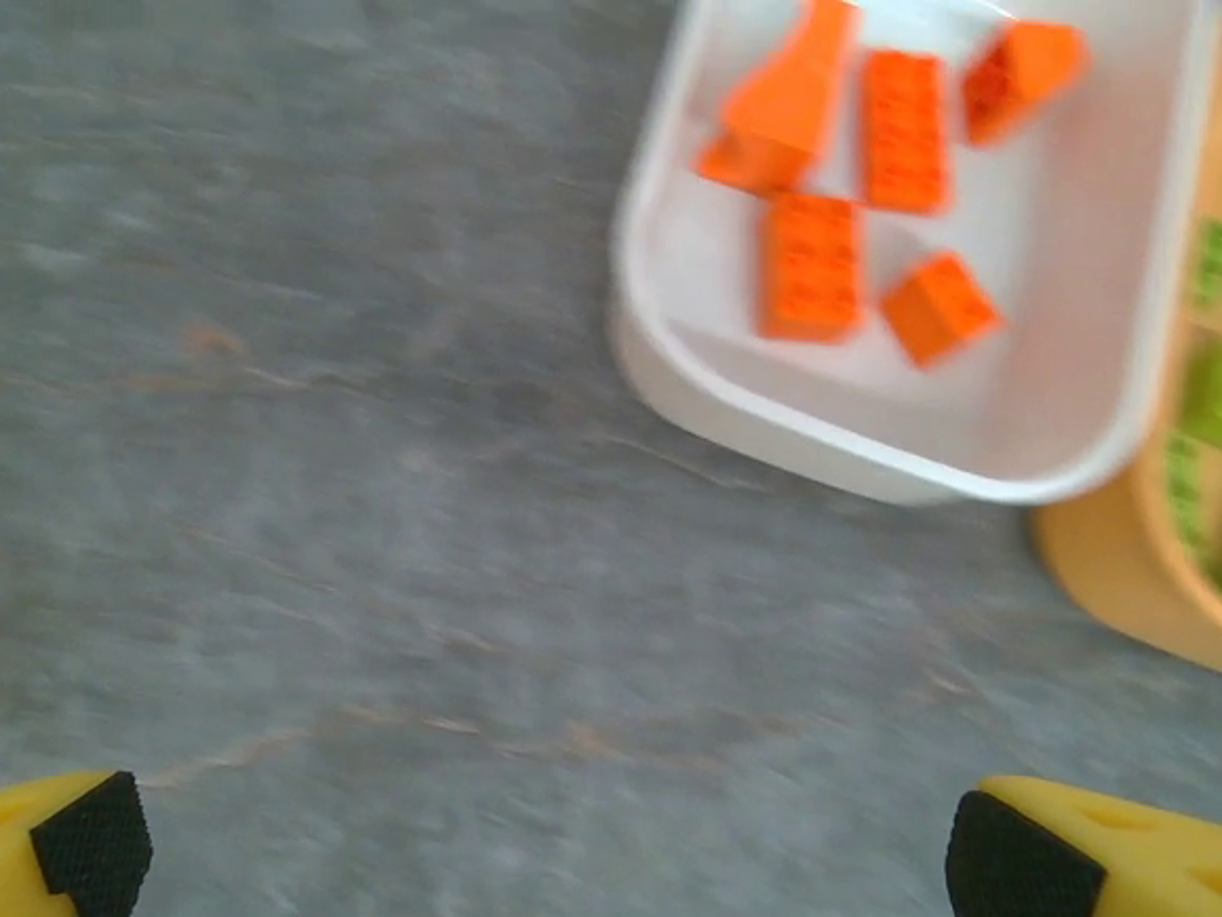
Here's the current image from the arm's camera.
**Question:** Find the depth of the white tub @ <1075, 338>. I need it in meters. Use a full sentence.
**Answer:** Seen from the camera, the white tub @ <1075, 338> lies at a depth of 0.270 meters.

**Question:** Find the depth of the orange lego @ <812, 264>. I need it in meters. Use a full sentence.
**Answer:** Seen from the camera, the orange lego @ <812, 264> lies at a depth of 0.282 meters.

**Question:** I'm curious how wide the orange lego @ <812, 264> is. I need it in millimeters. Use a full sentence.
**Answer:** Side to side, the width of the orange lego @ <812, 264> is about 34 millimeters.

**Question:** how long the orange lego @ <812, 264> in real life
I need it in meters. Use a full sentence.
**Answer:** The actual length of the orange lego @ <812, 264> is close to 0.051 meters.

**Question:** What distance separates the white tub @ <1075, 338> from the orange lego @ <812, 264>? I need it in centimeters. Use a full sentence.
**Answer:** Measured point to point, the white tub @ <1075, 338> and the orange lego @ <812, 264> are 8.8 centimeters apart.

